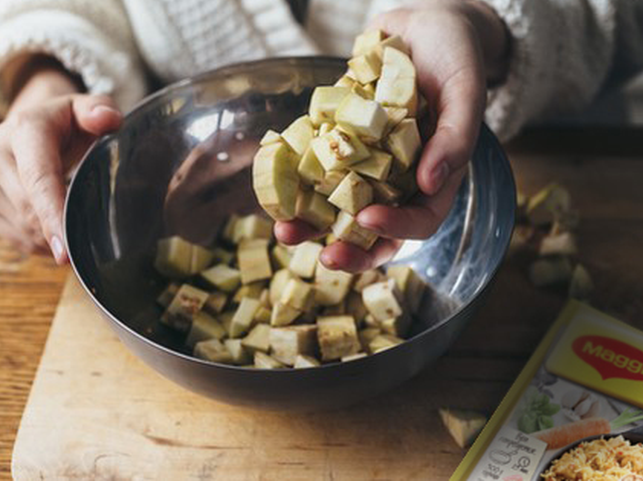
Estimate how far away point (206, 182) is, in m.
0.43
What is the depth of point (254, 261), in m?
0.42
